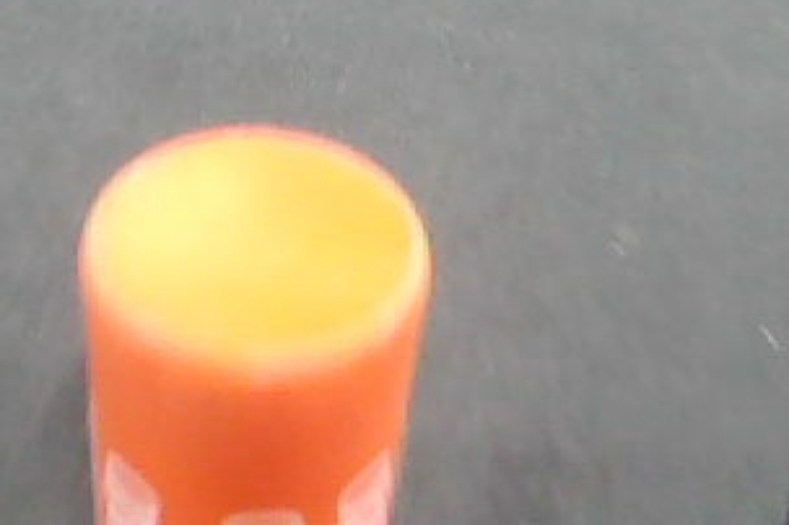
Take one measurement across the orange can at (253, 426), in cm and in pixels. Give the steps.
Physical size ≈ 3.9 cm
Edges: (92, 426), (403, 426)
Apparent size = 403 - 92 = 311 px
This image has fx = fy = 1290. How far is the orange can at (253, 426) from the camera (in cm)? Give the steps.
Distance = focal length × physical size / apparent size = 1290 × 3.9 / 311 = 16.2 cm
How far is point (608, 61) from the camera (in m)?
0.33
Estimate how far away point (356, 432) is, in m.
0.15
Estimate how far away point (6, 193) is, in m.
0.27
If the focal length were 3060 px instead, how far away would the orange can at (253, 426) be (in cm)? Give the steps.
Distance = focal length × physical size / apparent size = 3060 × 3.9 / 311 = 38.4 cm
